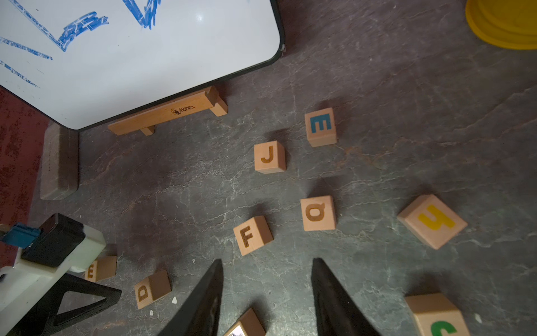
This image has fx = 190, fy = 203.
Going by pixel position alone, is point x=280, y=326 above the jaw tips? no
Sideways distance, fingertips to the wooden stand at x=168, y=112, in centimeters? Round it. left 13
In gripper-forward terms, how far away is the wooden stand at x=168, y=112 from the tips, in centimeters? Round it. 19
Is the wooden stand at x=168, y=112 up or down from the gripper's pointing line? up
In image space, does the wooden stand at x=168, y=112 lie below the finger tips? no
